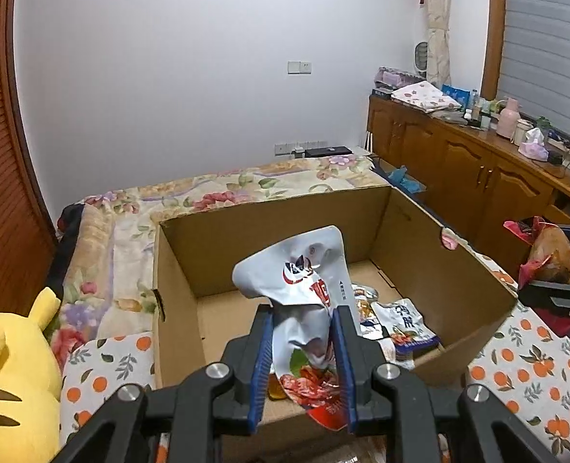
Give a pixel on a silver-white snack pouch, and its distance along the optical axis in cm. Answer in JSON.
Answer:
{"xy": [304, 289], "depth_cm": 12.5}

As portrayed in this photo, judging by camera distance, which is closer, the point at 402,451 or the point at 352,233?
the point at 402,451

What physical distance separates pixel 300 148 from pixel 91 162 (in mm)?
1502

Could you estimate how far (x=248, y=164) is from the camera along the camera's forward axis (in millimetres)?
2085

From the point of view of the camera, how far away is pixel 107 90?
4.738 feet

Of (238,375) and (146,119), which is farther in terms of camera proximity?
(146,119)

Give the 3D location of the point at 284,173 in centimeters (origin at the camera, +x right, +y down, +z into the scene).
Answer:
(-0.3, -25.5, 130.8)

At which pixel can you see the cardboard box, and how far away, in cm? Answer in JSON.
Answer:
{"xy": [454, 255], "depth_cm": 28.4}

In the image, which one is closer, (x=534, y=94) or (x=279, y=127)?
(x=534, y=94)

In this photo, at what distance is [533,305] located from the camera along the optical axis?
0.126m

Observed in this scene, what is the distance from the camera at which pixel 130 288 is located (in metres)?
0.726

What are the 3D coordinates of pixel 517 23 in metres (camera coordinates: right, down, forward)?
(1.376, -1.293, 1.038)

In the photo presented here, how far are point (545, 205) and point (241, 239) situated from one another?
51.99 inches

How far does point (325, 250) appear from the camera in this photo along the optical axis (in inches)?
5.55

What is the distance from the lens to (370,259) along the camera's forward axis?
17.16 inches

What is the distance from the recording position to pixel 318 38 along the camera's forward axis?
1.692 metres

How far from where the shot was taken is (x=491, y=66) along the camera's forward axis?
4.327ft

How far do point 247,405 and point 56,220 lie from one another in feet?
7.829

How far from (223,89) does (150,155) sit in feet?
2.095

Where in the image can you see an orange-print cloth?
(546, 380)
